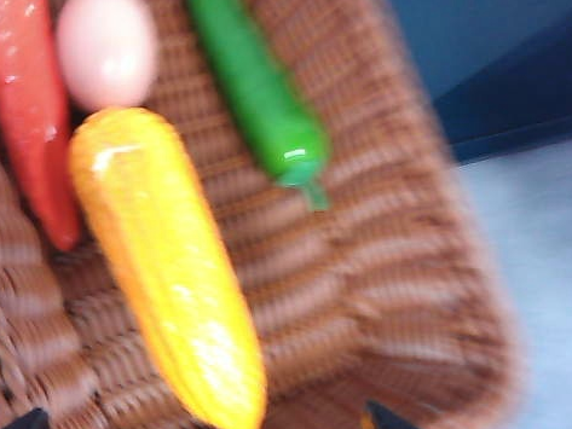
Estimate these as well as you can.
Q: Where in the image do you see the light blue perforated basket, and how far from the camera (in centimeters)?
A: I don't see any light blue perforated basket in this image.
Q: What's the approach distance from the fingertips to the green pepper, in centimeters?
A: Along the gripper's pointing direction, the green pepper lies ahead of the fingertips by 15.7 cm.
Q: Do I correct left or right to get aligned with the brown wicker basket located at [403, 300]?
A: Measured against the claw, the brown wicker basket located at [403, 300] lies right.
